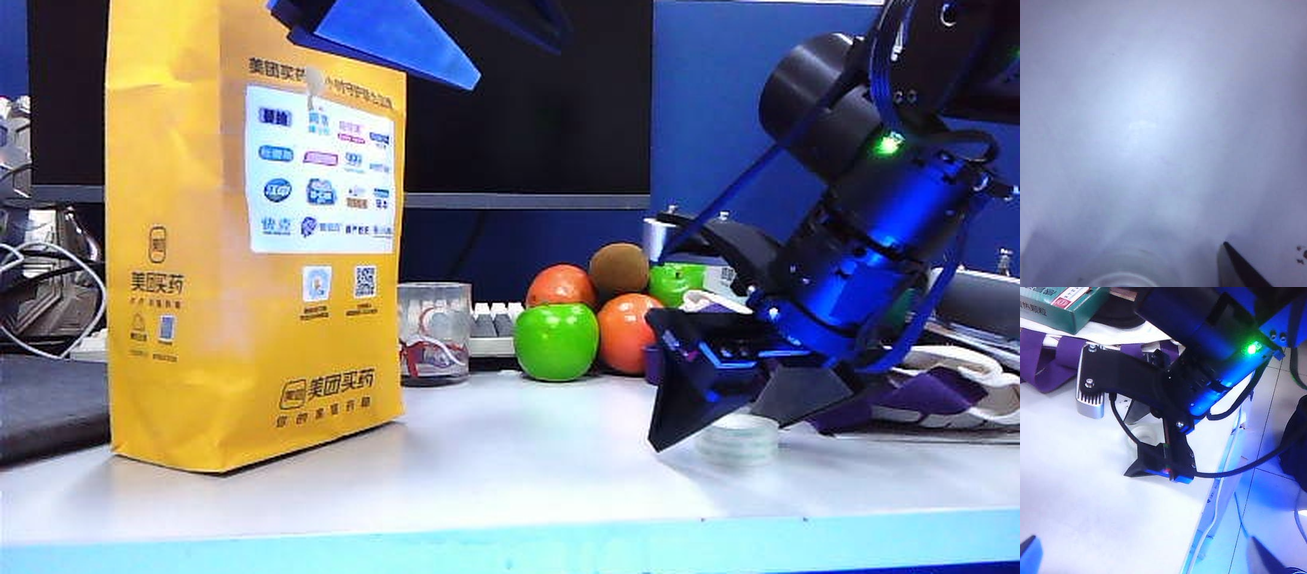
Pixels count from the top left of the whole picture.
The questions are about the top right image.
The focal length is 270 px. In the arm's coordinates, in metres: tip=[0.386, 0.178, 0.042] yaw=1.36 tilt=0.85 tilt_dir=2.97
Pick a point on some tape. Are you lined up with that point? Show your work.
Tape: pixel (1121, 277)
Spot straight below the gripper: (1120, 246)
Offset right in the picture ~ 0.000 m
Offset up in the picture ~ -0.011 m
Picture right, in the arm's axes = (cos(yaw), sin(yaw)) = (cos(1.36), sin(1.36)) = (0.209, 0.978)
Picture up, in the arm's axes = (-sin(yaw), cos(yaw)) = (-0.978, 0.209)
Move = offset right * picture right + offset up * picture up = 0.000 * (0.209, 0.978) + (-0.011) * (-0.978, 0.209) = (0.011, -0.002) m
Goal = tip + move = (0.386, 0.178) + (0.011, -0.002) = (0.397, 0.176) m
Distance to move = sqrt(0.011**2 + (-0.002)**2) = 0.011 m
Lined up (within 0.02 m)? 0.011 < 0.02, so yes
